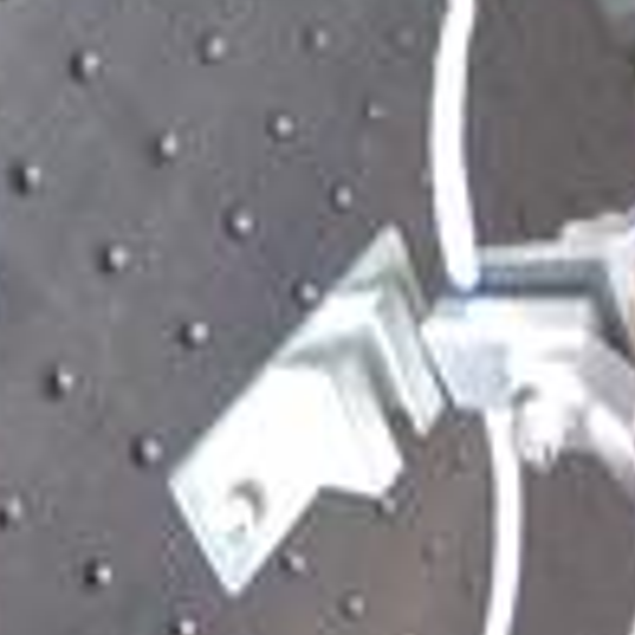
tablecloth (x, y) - Tablecloth not visible.
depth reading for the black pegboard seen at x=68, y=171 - 14.9cm.
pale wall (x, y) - Not found.
